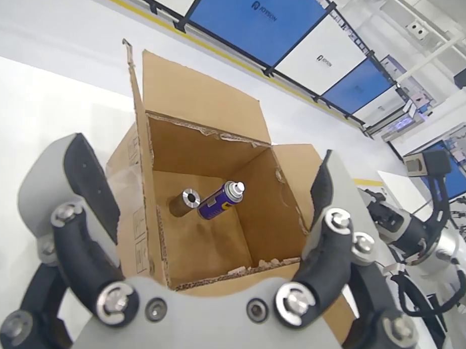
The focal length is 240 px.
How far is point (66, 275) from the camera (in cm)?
6.5
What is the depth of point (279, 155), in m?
0.512
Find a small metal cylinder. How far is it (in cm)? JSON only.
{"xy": [187, 201], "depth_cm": 43.5}
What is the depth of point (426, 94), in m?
4.916
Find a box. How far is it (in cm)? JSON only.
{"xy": [198, 132], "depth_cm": 41.7}
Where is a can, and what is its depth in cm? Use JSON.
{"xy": [229, 195], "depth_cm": 43.6}
